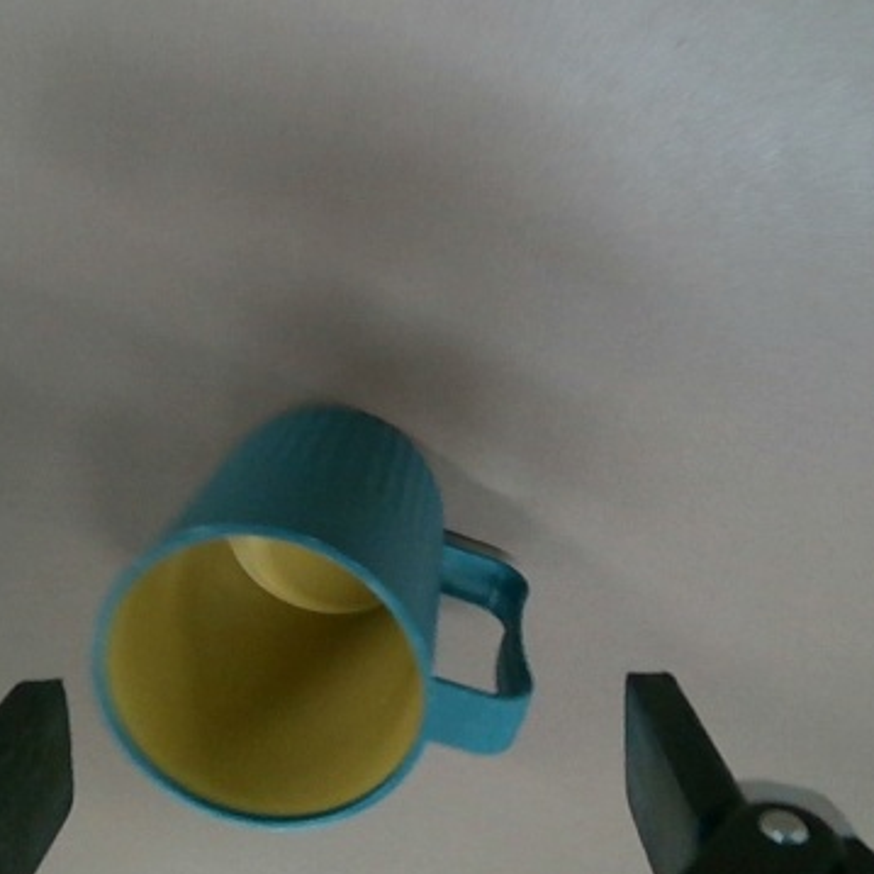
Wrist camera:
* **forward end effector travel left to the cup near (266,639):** 126 millimeters
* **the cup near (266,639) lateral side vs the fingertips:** left
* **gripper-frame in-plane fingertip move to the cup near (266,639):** left by 33 millimeters, then down by 46 millimeters
